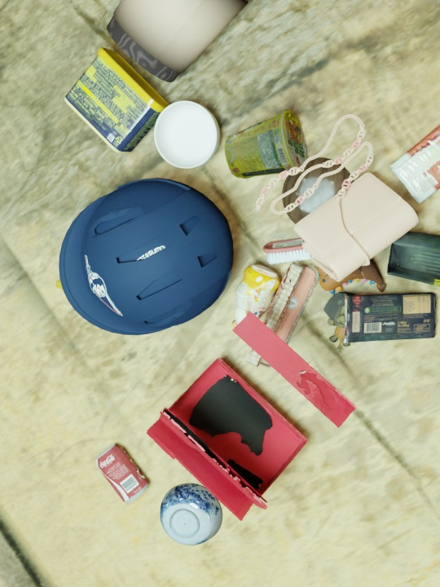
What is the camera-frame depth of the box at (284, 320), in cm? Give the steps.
Edge pixels: (306, 265), (256, 366)
Real size parallel to the image plane ≈ 18.2 cm
Size in pixels = √((306 − 256)² + (366 − 265)²) = 113 px
Focal length ≈ 750 px
Distance from the camera = focal length × real size / size in pixels = 750 × 18.2 / 113 = 120.8 cm
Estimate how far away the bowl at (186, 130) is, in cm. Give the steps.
Edge pixels: (186, 100), (186, 169)
Real size parallel to the image plane ≈ 11.0 cm
Size in pixels = 169 − 100 = 69 px
Distance from the camera = focal length × real size / size in pixels = 750 × 11.0 / 69 = 119.6 cm
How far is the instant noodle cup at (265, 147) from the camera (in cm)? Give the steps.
Edge pixels: (227, 161), (303, 133)
Real size parallel to the image plane ≈ 12.7 cm
Size in pixels = √((303 − 227)² + (161 − 133)²) = 81 px
Distance from the camera = focal length × real size / size in pixels = 750 × 12.7 / 81 = 117.6 cm
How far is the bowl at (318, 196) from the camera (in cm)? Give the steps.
Edge pixels: (287, 214), (347, 170)
Real size parallel to the image plane ≈ 11.9 cm
Size in pixels = √((347 − 287)² + (214 − 170)²) = 74 px
Distance from the camera = focal length × real size / size in pixels = 750 × 11.9 / 74 = 120.6 cm
